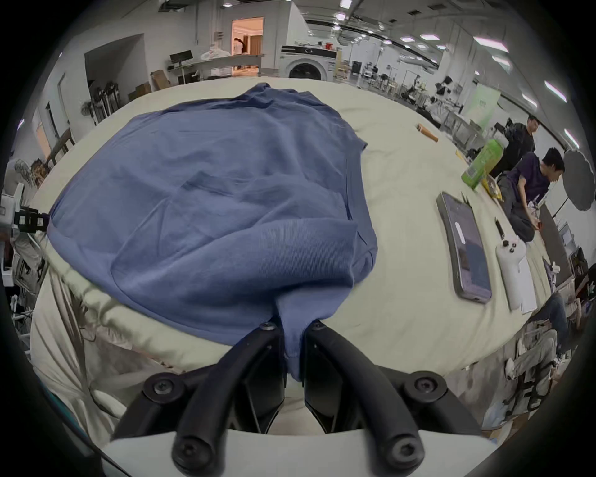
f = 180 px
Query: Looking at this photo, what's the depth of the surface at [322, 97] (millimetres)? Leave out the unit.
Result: 435
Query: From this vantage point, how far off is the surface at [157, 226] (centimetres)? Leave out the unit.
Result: 14.3
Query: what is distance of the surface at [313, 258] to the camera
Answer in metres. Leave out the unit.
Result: 0.092
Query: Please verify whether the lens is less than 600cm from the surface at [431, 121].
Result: Yes
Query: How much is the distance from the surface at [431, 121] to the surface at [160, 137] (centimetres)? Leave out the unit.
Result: 505.4
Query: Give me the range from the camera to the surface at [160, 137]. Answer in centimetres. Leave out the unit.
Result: 24.1
